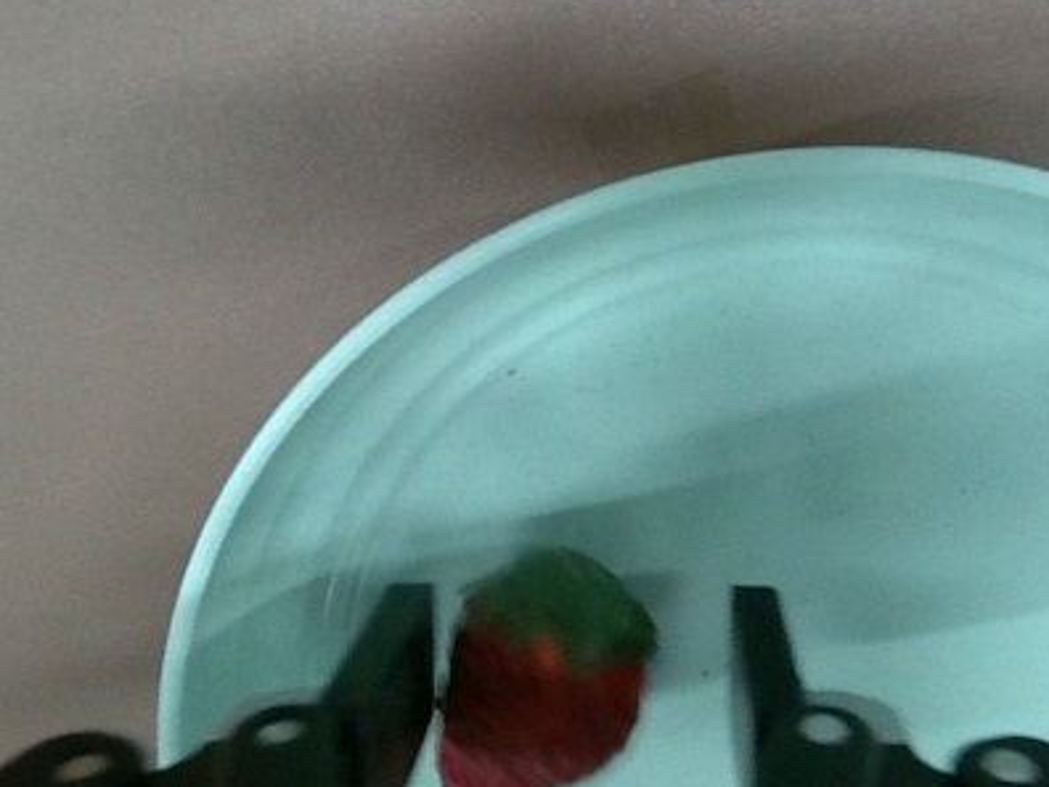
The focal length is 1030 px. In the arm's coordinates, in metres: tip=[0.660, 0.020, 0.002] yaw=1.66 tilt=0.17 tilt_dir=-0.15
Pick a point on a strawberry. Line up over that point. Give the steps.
Strawberry: at (547, 682)
Going straight down, the gripper lands at: (579, 641)
Gap right in the image ≈ -0.002 m
Gap up in the image ≈ 0.011 m (as if seen from straight overhead; perspective puts the point's pixel below the landing spot)
Image right, in the arm's axes = (cos(yaw), sin(yaw)) = (cos(1.66), sin(1.66)) = (-0.089, 0.996)
Image up, in the arm's axes = (-sin(yaw), cos(yaw)) = (-0.996, -0.089)
Move = gap right × image right + gap up × image up = -0.002 × (-0.089, 0.996) + 0.011 × (-0.996, -0.089) = (-0.011, -0.003) m
New position = tip + move = (0.660, 0.020) + (-0.011, -0.003) = (0.649, 0.017) m
Distance to move = √((-0.011)² + (-0.003)²) = 0.011 m
Lined up already (within 0.02 m)? 0.011 < 0.02, so yes
